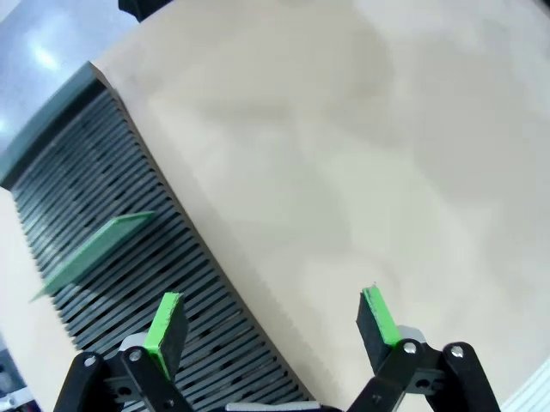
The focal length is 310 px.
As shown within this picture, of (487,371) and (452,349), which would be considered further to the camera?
(487,371)

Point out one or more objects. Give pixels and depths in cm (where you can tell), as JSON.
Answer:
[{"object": "black ribbed rack", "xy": [171, 284], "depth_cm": 24.6}, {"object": "PCB", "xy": [93, 251]}]

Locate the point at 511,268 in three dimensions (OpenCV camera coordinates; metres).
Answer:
(0.231, 0.056, 0.238)

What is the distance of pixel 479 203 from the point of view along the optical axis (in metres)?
0.249

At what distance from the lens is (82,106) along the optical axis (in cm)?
27.1

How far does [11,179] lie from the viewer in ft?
0.879

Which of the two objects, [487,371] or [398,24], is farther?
[398,24]

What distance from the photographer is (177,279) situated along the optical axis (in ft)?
0.808

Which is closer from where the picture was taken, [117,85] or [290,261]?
[290,261]

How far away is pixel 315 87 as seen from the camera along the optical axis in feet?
0.907

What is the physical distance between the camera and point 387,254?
0.253 meters

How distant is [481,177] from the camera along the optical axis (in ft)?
0.823

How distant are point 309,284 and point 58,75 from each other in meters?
1.946

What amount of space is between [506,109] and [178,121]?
343 mm

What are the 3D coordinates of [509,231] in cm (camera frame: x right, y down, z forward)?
(22.8, 2.0, 24.2)

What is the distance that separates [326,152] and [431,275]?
144mm

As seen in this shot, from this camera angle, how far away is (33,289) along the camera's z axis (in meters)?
0.276

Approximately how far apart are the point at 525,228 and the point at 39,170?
518 millimetres
